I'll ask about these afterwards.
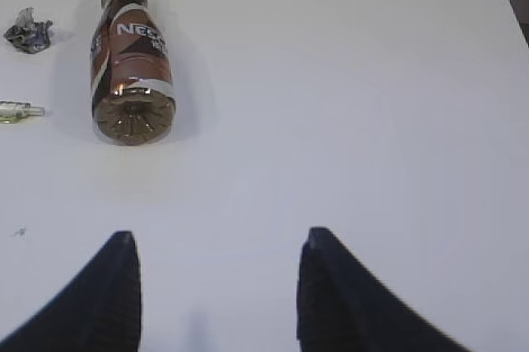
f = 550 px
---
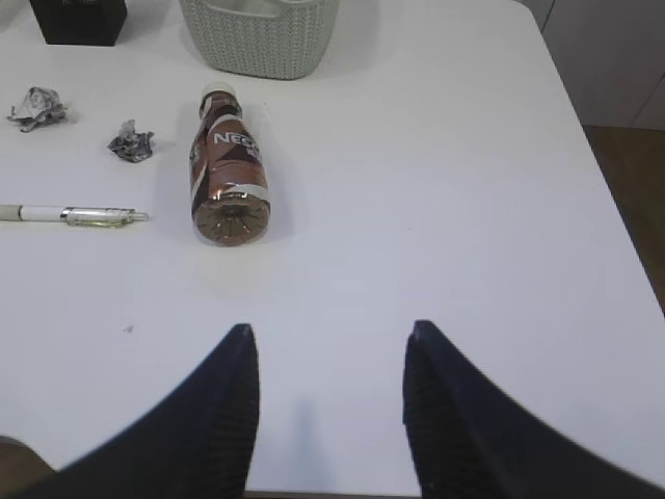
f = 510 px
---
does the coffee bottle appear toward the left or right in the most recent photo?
Left
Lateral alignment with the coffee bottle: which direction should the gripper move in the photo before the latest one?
Left
